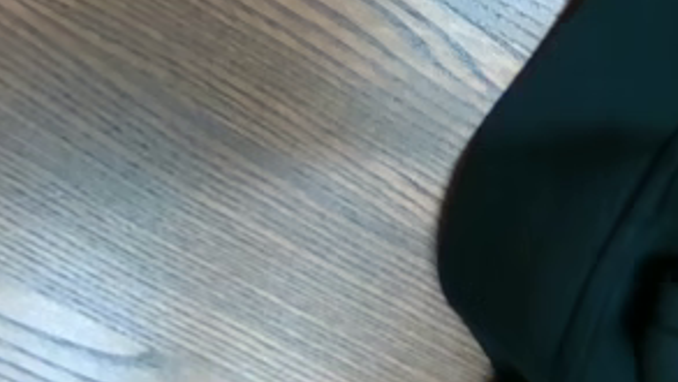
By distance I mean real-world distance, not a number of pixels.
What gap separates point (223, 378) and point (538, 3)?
0.178 metres

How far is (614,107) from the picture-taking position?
0.258 m

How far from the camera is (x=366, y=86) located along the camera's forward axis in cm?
25.2

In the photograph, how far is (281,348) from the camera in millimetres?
286

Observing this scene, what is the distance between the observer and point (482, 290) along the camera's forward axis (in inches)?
10.84

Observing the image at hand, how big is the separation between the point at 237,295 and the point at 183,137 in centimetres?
6.2

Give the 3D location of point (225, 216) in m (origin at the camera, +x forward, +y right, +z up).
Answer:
(0.266, -0.040, -0.009)

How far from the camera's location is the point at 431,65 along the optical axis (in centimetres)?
25.1

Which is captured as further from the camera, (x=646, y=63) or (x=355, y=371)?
(x=355, y=371)

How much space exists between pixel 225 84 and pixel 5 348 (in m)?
0.131

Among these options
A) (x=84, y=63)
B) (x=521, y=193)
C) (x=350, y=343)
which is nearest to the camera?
(x=84, y=63)

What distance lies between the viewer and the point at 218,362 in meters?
0.287

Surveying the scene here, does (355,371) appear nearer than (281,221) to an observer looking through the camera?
No

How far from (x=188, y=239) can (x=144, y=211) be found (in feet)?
0.060

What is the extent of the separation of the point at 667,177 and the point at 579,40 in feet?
0.196

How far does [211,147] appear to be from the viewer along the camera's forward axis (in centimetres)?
25.6

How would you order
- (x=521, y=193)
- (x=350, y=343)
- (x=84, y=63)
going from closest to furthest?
1. (x=84, y=63)
2. (x=521, y=193)
3. (x=350, y=343)

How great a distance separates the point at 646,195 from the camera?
0.266 m

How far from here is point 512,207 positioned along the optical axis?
0.876ft

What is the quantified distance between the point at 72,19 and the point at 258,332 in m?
0.128

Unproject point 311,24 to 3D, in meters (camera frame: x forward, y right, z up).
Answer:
(0.244, -0.009, 0.054)

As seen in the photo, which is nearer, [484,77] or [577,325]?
[484,77]

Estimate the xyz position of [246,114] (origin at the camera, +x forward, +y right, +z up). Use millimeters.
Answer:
(253, -31, 26)
